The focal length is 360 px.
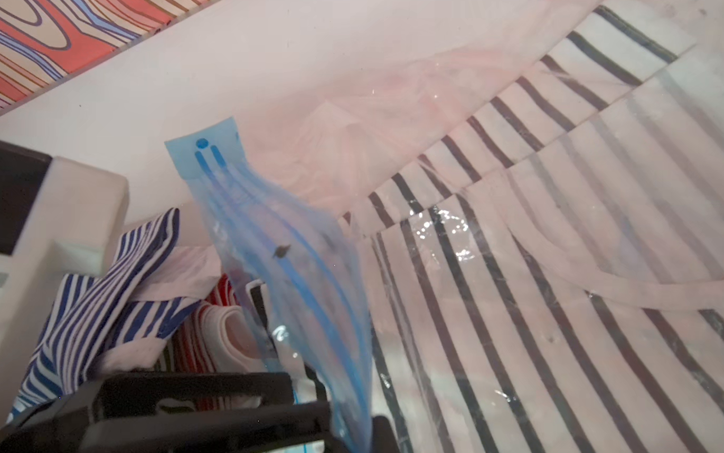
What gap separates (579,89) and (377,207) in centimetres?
13.8

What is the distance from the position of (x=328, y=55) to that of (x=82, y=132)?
311mm

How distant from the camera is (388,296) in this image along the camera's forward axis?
0.710ft

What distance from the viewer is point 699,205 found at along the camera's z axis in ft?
0.557

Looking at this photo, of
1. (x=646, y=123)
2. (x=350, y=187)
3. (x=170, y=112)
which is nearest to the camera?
(x=646, y=123)

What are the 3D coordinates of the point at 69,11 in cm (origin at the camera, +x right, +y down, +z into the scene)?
(-33.2, -22.7, 41.4)

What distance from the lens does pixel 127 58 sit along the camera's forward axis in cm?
42.0

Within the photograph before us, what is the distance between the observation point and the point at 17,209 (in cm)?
11.1

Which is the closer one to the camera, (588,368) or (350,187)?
(588,368)

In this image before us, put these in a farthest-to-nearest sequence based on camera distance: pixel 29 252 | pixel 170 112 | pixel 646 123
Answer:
pixel 170 112 → pixel 646 123 → pixel 29 252

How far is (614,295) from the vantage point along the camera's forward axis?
0.565ft

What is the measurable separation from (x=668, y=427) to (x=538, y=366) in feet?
0.176

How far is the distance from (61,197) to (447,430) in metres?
0.190

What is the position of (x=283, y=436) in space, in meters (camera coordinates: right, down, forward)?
(-0.027, 0.068, 0.122)

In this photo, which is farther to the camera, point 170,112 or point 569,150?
point 170,112

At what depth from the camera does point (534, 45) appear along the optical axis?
23.0 centimetres

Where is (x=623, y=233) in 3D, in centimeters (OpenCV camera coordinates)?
(13.4, 0.3, 17.8)

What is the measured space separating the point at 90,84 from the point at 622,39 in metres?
0.534

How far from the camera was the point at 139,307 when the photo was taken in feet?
0.607

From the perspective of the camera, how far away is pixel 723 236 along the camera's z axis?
163 millimetres

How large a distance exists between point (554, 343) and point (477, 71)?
0.547ft

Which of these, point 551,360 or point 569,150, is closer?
point 551,360

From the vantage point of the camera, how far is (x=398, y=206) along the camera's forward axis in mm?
232
